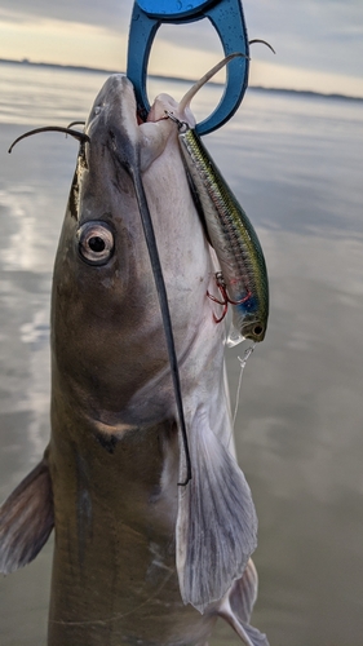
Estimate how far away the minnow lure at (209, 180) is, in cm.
21.5
